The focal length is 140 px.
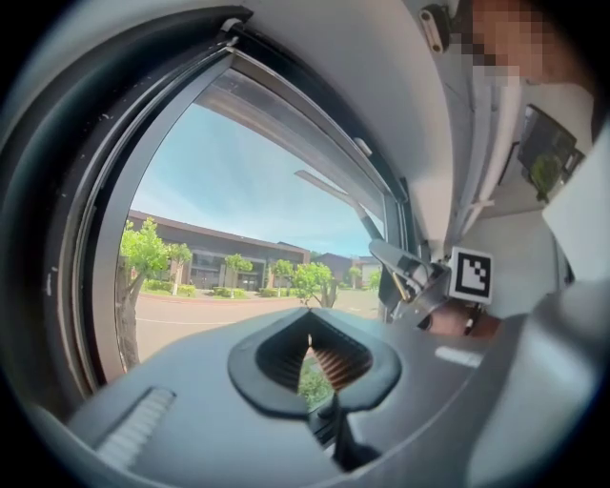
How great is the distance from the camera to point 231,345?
0.187 ft

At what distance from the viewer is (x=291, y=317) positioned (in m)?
0.089

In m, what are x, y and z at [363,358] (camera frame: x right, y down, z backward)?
(0.029, 0.059, -0.058)

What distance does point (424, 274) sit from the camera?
0.167 m

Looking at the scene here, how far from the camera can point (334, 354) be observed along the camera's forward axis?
0.257 feet

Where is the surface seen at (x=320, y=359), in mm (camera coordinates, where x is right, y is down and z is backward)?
(11, 89, -91)

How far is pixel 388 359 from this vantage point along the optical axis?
4.7 cm

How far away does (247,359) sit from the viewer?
4.9 centimetres

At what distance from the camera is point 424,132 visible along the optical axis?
34.0cm

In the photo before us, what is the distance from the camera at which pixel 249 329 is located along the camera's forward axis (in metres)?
0.073

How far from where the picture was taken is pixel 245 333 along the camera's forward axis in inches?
2.72
